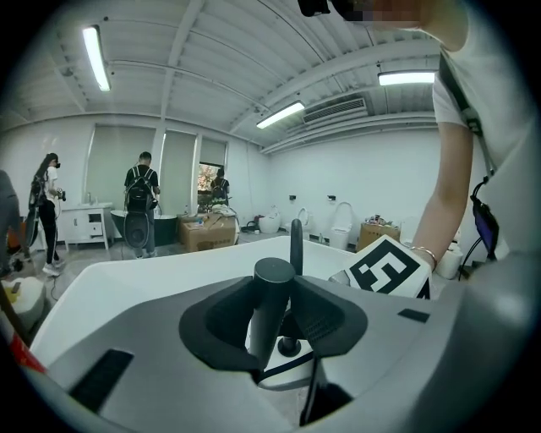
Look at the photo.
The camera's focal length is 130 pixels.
depth of the spot at pixel (281, 231) relative to the spot at pixel (357, 221), how much more
(in m) Around 2.16 meters
Does the spot at pixel (217, 128) lie farther from the camera than the spot at pixel (303, 155)? True or false? False
Given the spot at pixel (274, 123) and the spot at pixel (361, 232), return the one farther from the camera. The spot at pixel (274, 123)
What's the depth of the spot at pixel (198, 229) in this frame, in m? Around 2.17 meters
Tell me how far it is between the spot at pixel (274, 123) and the spot at pixel (361, 232). (in m) Around 4.02 meters
Measure how far the spot at pixel (357, 221) and the spot at pixel (198, 229) are from each other. (in m) Around 3.91 meters
How far is the spot at pixel (217, 128) away from the spot at pixel (281, 231), in m? Around 4.51 meters
